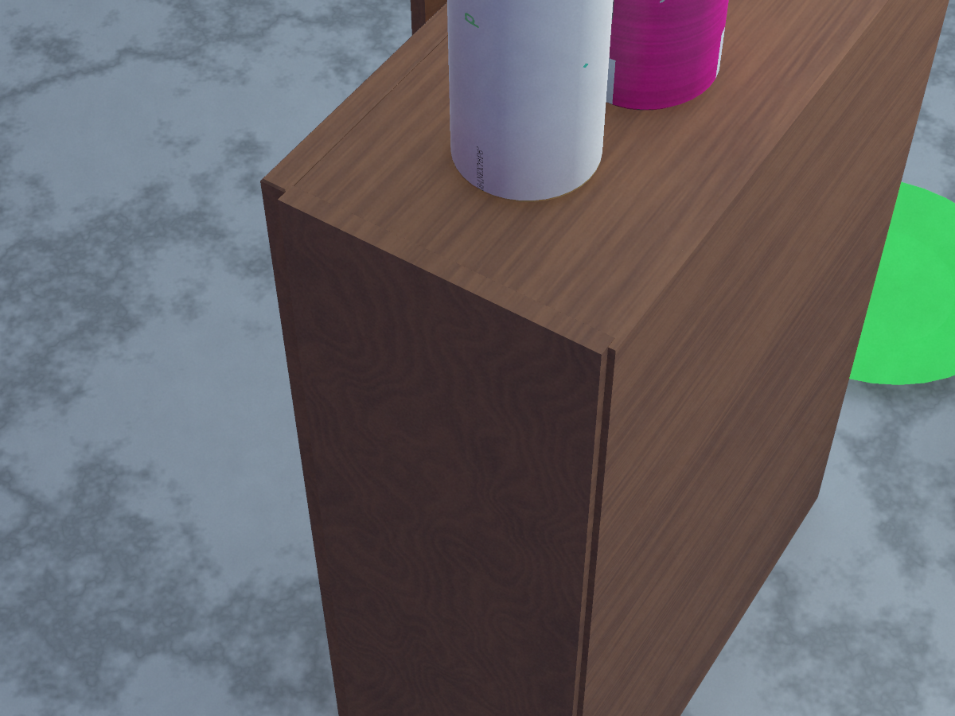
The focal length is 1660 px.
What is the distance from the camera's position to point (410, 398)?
2.487 feet

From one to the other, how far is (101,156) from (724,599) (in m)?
0.75

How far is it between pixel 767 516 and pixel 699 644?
9.8 cm

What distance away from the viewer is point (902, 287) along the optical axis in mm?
1416

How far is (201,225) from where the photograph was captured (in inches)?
58.01

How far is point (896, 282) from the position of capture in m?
1.42

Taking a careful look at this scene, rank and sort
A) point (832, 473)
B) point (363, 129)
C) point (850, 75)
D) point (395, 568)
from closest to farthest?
1. point (363, 129)
2. point (850, 75)
3. point (395, 568)
4. point (832, 473)

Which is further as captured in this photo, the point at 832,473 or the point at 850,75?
the point at 832,473

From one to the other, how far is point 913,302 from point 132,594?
27.02 inches

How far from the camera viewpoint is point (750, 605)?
122.0cm

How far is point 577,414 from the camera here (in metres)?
0.69

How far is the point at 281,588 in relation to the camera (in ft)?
4.04

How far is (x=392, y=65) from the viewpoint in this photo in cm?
76.6

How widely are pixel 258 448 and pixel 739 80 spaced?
2.164 feet

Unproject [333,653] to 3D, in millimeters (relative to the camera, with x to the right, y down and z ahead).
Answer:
(-89, 183, 1028)

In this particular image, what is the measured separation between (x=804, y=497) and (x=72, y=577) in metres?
0.55

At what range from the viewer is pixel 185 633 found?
1207 mm

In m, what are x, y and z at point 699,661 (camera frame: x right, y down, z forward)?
(0.152, 0.208, 1.136)

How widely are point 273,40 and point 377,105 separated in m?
0.92

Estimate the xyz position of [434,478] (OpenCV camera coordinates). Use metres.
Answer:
(-0.020, 0.058, 0.795)

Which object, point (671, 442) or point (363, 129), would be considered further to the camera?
point (671, 442)

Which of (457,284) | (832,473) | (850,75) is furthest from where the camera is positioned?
(832,473)
